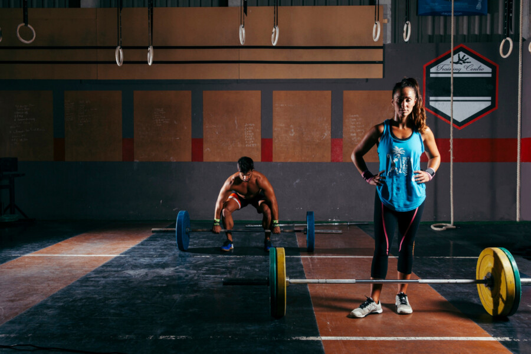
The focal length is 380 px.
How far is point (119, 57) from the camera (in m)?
4.781
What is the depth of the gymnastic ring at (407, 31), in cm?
439.5
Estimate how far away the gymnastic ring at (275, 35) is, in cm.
447.7
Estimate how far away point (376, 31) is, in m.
4.457
